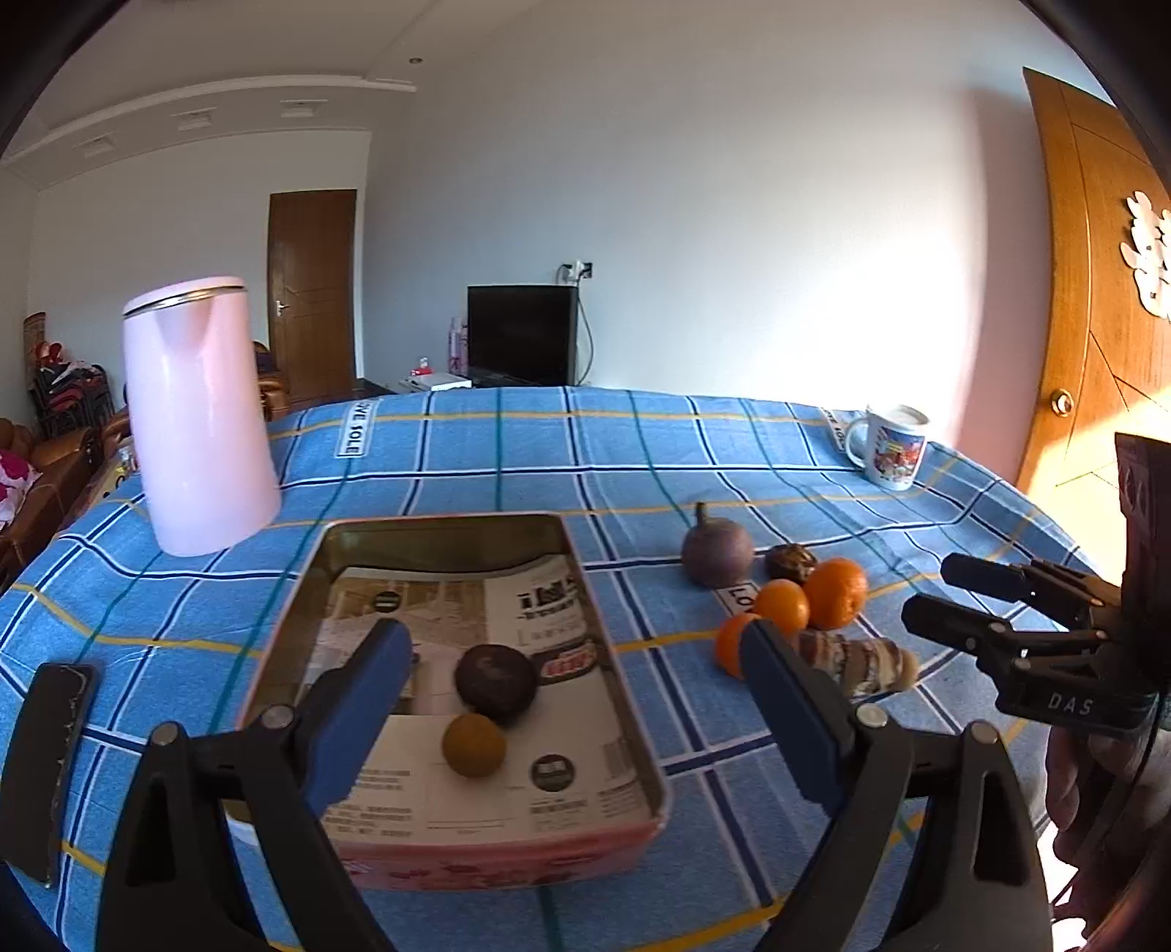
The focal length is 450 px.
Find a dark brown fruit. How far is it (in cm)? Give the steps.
Pixel: (717, 553)
Opposite edges: (705, 586), (729, 519)
Span in pixels = √((729 − 705)² + (586 − 519)²) = 71 px
Real span ≈ 4.6 cm
Depth = focal length × real span ÷ span in pixels = 450 × 4.6 ÷ 71 = 29.2 cm
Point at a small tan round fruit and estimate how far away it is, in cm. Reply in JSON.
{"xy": [473, 742], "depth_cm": 15.4}
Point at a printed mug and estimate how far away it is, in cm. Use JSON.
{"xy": [896, 434], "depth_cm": 43.9}
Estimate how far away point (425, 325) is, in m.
2.847
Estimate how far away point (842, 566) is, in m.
0.239
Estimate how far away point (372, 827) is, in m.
0.127
